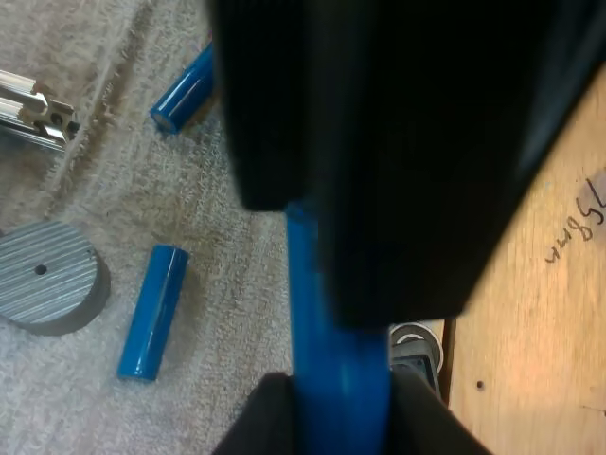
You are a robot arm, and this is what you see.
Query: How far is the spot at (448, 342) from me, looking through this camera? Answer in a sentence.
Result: It's about 30.5 cm away.
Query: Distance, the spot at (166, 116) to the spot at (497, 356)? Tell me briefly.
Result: Close to 21.9 cm.
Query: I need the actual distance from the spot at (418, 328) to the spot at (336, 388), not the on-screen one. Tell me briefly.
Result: About 22.3 cm apart.
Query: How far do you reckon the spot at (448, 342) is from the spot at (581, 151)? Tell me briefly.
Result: Around 15.2 cm.
